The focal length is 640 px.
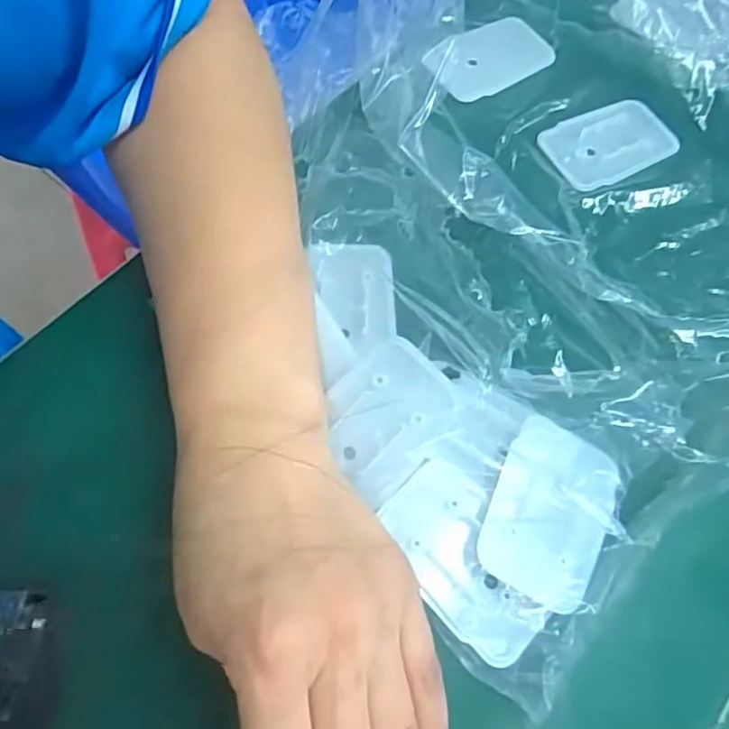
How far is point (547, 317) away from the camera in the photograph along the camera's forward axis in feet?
0.90

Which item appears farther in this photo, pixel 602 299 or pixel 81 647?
pixel 602 299

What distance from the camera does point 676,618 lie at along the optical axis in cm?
23.9

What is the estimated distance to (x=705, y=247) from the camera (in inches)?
12.14

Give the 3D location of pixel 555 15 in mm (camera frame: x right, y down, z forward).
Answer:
(108, -198, 361)

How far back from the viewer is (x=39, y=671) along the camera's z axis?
22.1 cm

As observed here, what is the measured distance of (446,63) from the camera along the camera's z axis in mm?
310

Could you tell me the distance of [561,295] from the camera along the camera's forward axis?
28.4 cm

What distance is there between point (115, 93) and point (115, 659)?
20.6cm

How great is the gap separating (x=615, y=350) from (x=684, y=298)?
0.05 m

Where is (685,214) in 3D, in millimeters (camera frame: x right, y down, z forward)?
(160, -75, 318)

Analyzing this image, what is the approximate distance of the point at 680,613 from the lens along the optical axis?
0.787ft

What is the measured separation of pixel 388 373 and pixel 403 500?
0.05 m

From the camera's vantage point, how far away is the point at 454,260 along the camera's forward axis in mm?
256

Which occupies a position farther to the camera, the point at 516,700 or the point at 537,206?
the point at 537,206

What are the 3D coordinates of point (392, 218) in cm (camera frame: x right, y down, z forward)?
(1.2, -6.3, 27.4)

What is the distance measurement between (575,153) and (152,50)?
0.21m

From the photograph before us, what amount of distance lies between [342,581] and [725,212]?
26.9cm

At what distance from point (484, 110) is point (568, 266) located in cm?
10.6

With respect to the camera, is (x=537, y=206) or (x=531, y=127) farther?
(x=531, y=127)

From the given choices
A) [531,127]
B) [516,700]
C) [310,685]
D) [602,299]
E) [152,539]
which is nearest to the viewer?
[310,685]

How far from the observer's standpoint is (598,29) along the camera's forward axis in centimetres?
34.8

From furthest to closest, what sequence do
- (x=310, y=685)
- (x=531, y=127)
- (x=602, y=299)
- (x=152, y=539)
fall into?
(x=531, y=127) → (x=602, y=299) → (x=152, y=539) → (x=310, y=685)
